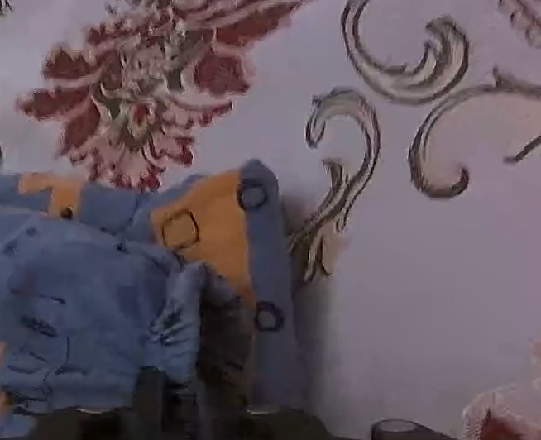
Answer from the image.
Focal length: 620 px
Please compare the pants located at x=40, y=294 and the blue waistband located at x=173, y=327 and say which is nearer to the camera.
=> The blue waistband.
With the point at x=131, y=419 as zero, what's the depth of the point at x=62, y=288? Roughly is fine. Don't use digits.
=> Nine centimetres.
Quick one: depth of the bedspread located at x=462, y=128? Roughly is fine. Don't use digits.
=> Twenty centimetres.
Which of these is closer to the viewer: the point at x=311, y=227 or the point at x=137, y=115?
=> The point at x=311, y=227.
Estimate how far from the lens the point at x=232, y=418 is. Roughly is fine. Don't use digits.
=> Ten centimetres.
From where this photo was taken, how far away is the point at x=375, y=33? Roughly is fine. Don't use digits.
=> Twenty-four centimetres.
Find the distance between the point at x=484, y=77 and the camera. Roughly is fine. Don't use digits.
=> Twenty centimetres.
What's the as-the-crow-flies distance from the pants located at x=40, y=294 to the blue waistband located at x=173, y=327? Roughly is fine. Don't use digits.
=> Six centimetres.
